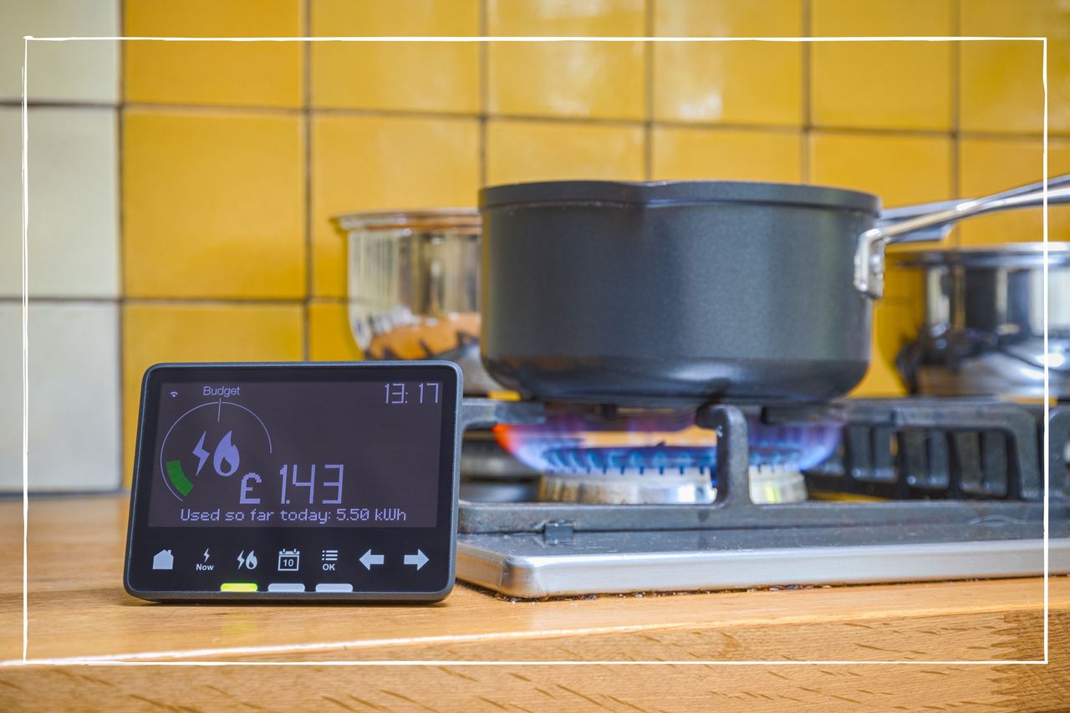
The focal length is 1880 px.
* **the black plastic meter casing width estimate:** 12.9 cm
* **the smart energy meter measured width:** 13.1 cm
* **longest extent of the pot rim at (675, 194):** 18.2 cm
* **the small stainless pot at (416, 286)/the pot rim at (675, 194) farther from lens:** the small stainless pot
